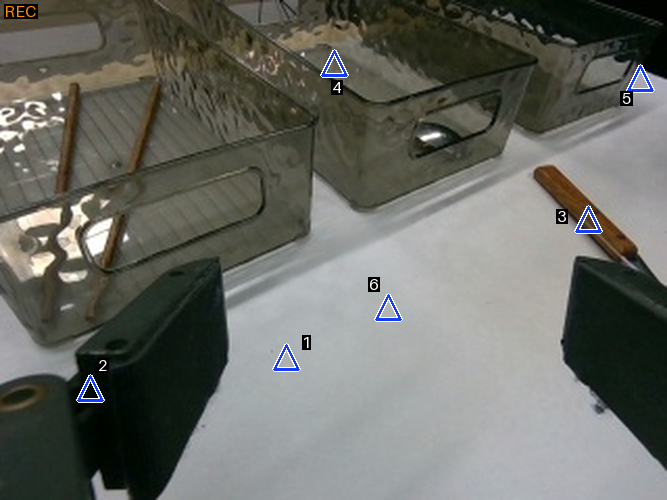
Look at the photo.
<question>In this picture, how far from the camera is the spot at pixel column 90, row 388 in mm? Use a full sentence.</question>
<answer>The estimated depth of the spot at pixel column 90, row 388 from the camera is 65 mm.</answer>
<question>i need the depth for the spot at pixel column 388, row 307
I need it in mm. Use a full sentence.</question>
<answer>Measured from the camera, the spot at pixel column 388, row 307 is 238 mm away.</answer>
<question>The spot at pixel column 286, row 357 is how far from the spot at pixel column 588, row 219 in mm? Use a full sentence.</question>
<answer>The vector from the spot at pixel column 588, row 219 to the spot at pixel column 286, row 357 has a length of 213 mm.</answer>
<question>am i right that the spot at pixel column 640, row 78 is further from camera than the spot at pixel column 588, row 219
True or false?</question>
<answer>true</answer>
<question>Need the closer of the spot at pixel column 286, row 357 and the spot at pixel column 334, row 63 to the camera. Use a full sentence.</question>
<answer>Of the spot at pixel column 286, row 357 and the spot at pixel column 334, row 63, the lower depth value goes to the spot at pixel column 286, row 357.</answer>
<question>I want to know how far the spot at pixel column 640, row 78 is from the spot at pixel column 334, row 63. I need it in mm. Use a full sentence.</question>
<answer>In the real scene, the spot at pixel column 640, row 78 and the spot at pixel column 334, row 63 are separated by 351 mm, point to point.</answer>
